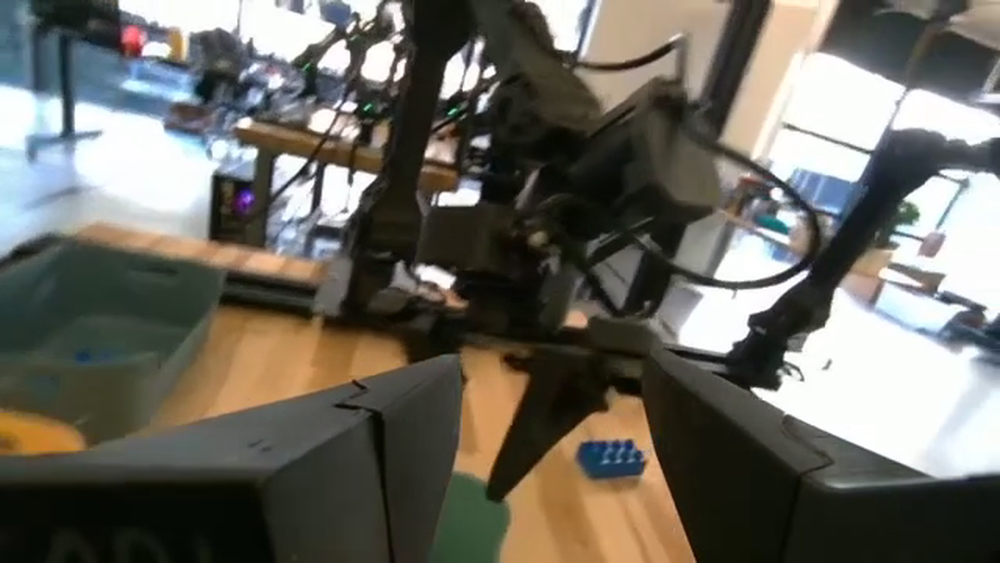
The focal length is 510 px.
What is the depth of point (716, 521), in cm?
7.5
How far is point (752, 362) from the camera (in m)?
0.78
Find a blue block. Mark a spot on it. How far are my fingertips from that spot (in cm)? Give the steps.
Where the fingertips would meet: at (552, 375), depth: about 11.0 cm
Blue block: at (610, 459), depth: about 49.0 cm
Ahead = object depth - fingertip depth = 49.0 - 11.0 = 38.0 cm
Right of the fingertips: about 9.2 cm
Down from the fingertips: about 14.8 cm
Distance = sqrt(ahead^2 + right^2 + down^2) = sqrt(38.0^2 + 9.2^2 + 14.8^2) = 41.8 cm
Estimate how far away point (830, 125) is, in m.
4.39
